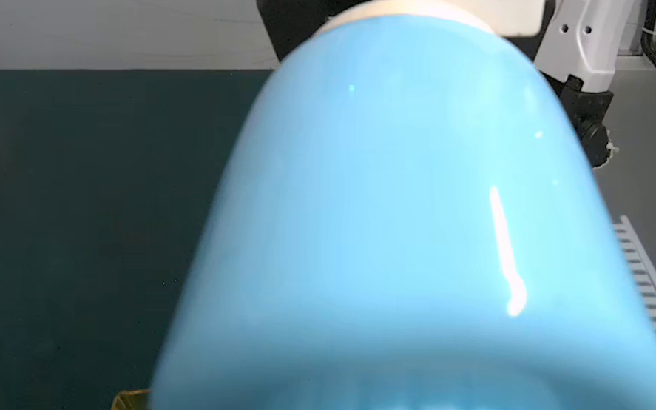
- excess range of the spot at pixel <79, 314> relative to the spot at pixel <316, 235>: 384 millimetres
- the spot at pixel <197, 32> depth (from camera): 720 millimetres
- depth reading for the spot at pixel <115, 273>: 470 millimetres
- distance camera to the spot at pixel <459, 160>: 62 millimetres
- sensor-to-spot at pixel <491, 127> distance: 66 millimetres
